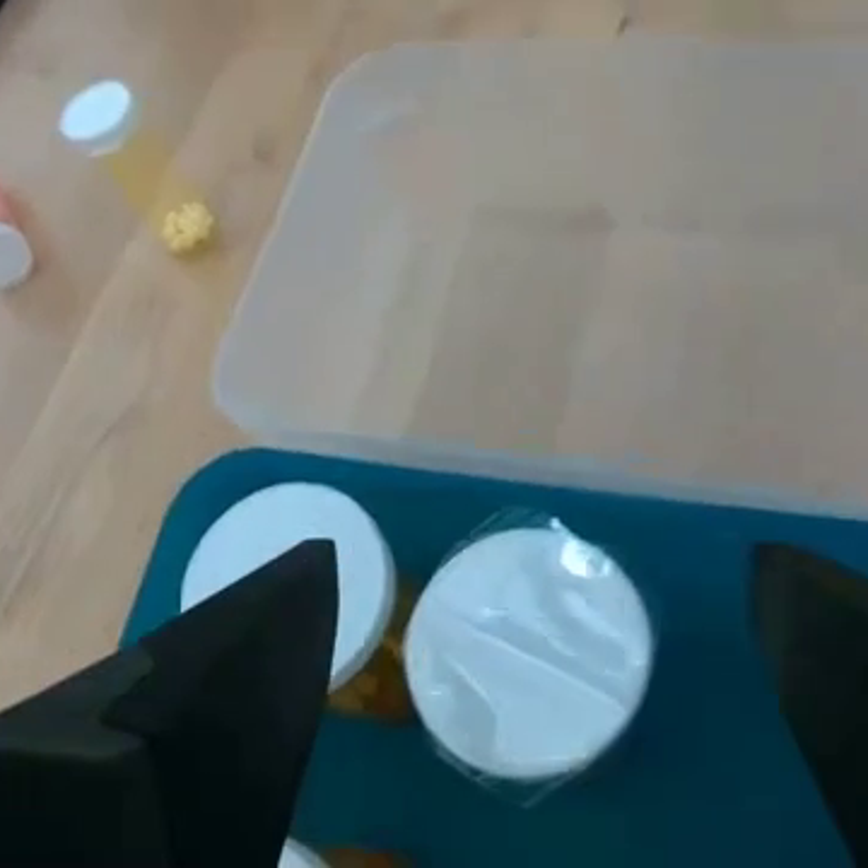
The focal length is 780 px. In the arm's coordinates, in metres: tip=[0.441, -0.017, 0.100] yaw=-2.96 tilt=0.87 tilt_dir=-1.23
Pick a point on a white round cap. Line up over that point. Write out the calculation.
White round cap: at (531, 630)
Spot straight below the gripper: (568, 639)
Offset right in the image ≈ -0.007 m
Offset up in the image ≈ 0.001 m
Image right, in the arm's axes = (cos(yaw), sin(yaw)) = (cos(-2.96), sin(-2.96)) = (-0.984, -0.181)
Image up, in the arm's axes = (-sin(yaw), cos(yaw)) = (0.181, -0.984)
Move = offset right * image right + offset up * image up = -0.007 * (-0.984, -0.181) + 0.001 * (0.181, -0.984) = (0.007, 0.000) m
Goal = tip + move = (0.441, -0.017) + (0.007, 0.000) = (0.448, -0.017) m
Length of the move = sqrt(0.007^2 + 0.000^2) = 0.007 m
Lined up before moving (within 0.02 m)? 0.007 < 0.02, so yes
